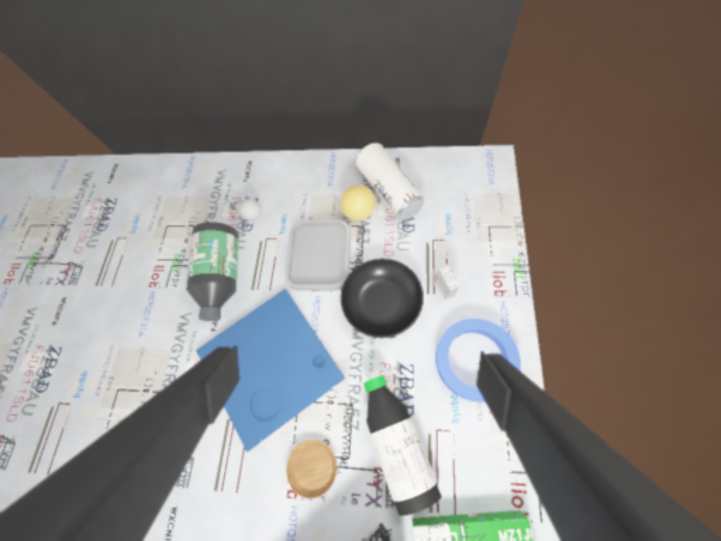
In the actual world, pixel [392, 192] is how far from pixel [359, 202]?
~5.3 cm
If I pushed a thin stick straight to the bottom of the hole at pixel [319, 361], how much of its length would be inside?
~0.7 cm
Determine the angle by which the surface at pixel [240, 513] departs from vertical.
~90 degrees
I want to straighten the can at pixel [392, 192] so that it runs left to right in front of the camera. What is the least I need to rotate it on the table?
~59 degrees
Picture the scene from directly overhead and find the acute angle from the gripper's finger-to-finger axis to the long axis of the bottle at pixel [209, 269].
~83 degrees
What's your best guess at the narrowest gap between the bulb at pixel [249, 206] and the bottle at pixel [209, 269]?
~3.0 cm
